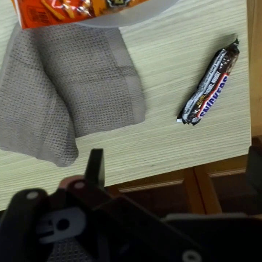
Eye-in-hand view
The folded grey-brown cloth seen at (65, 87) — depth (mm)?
367
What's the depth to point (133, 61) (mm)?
358
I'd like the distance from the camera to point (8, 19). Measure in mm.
327
